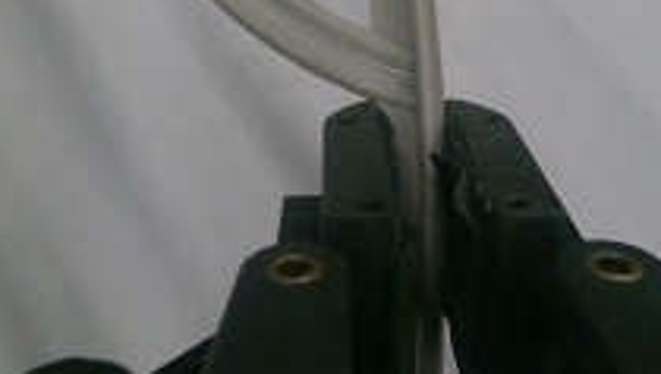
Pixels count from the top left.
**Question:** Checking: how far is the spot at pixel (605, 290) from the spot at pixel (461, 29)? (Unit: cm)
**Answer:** It's about 19.4 cm.

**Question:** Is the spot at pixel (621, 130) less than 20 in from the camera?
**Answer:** Yes

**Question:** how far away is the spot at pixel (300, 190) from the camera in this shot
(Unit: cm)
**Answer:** The spot at pixel (300, 190) sits about 20.3 cm away.

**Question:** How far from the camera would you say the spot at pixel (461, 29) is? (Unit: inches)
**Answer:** 9.7 in.

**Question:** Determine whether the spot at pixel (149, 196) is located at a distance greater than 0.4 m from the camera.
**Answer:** No

